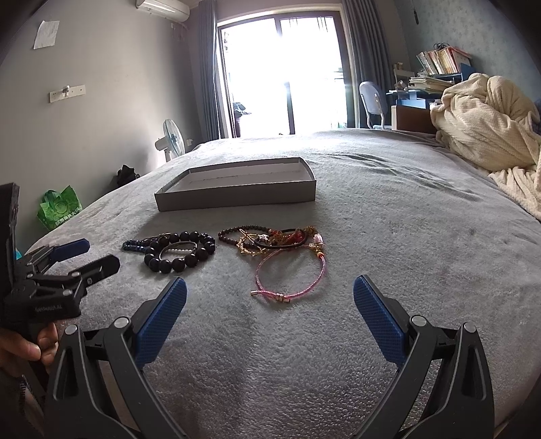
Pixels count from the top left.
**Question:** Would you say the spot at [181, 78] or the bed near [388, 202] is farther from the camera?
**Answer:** spot at [181, 78]

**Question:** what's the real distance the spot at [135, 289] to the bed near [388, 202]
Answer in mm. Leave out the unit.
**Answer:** 376

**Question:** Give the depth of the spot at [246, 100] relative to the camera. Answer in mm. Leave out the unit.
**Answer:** 2777

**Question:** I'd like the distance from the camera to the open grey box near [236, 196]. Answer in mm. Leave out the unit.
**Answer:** 344

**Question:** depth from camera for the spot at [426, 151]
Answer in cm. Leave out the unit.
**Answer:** 71.0

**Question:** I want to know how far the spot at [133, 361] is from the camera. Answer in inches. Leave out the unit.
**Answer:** 1.7

